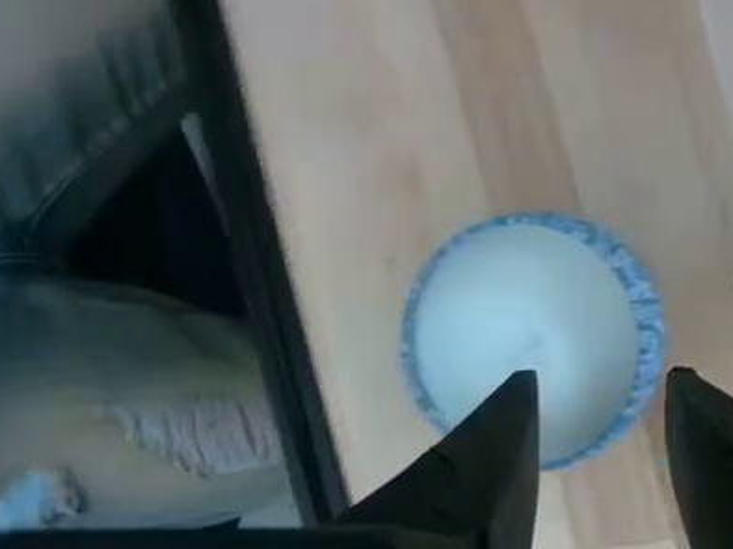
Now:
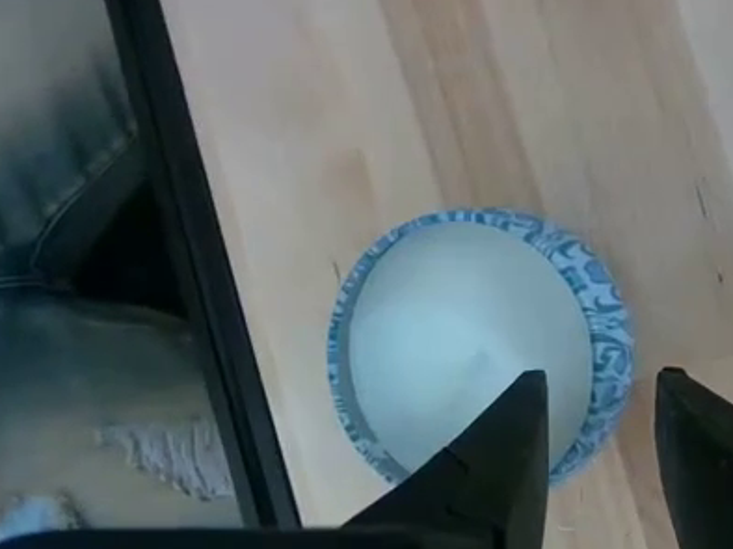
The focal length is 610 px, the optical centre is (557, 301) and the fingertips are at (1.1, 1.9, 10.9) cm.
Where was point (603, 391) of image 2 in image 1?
[644, 371]
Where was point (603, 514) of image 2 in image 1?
[628, 477]
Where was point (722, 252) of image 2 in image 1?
out of view
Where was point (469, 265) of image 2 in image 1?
[531, 262]
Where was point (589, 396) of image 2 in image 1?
[633, 375]
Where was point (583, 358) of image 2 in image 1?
[629, 343]
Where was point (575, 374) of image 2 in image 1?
[620, 357]
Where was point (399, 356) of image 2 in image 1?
[461, 337]
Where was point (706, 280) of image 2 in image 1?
[725, 280]
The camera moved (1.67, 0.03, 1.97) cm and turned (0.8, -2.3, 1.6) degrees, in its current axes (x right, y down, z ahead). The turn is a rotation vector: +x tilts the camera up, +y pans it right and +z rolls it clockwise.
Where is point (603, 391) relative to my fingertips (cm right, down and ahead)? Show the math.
In image 1: (644, 371)
Lens distortion: small
Corrected for the turn = (644, 371) rotated by (-0.8, 2.3, -1.6) degrees = (671, 377)
Shift in x = 671 − 603 = 68 px
Pixels from centre = 671 − 557 = 114 px
Depth = (focal length × move right − pixels from centre × move ahead) ÷ shift = (610 × 1.67 − 114 × 1.97) ÷ 68 = (1018.7 − 224.58) ÷ 68 = 794.12 ÷ 68 = 11.7 cm
Right of the camera = (x − centre x) × depth ÷ focal length = (603 − 557) × 11.7 ÷ 610 = 0.9 cm
Down from the camera = (y − centre y) × depth ÷ focal length = (391 − 301) × 11.7 ÷ 610 = 1.7 cm
Offset = (right, down, depth) − fingertips = (0.9, 1.7, 11.7) − (1.1, 1.9, 10.9) = (-0.2, -0.2, 0.8) cm
Between the fingers? maybe
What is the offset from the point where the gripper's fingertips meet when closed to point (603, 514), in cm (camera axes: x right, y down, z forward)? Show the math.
In image 1: (628, 477)
Lens distortion: small
Corrected for the turn = (628, 477) rotated by (-0.8, 2.3, -1.6) degrees = (658, 485)
Shift in x = 658 − 603 = 55 px
Pixels from centre = 658 − 557 = 101 px
Depth = (focal length × move right − pixels from centre × move ahead) ÷ shift = (610 × 1.67 − 101 × 1.97) ÷ 55 = (1018.7 − 198.97) ÷ 55 = 819.73 ÷ 55 = 14.9 cm
Right of the camera = (x − centre x) × depth ÷ focal length = (603 − 557) × 14.9 ÷ 610 = 1.1 cm
Down from the camera = (y − centre y) × depth ÷ focal length = (514 − 301) × 14.9 ÷ 610 = 5.2 cm
Offset = (right, down, depth) − fingertips = (1.1, 5.2, 14.9) − (1.1, 1.9, 10.9) = (0.0, 3.3, 4.0) cm
Between the fingers? no
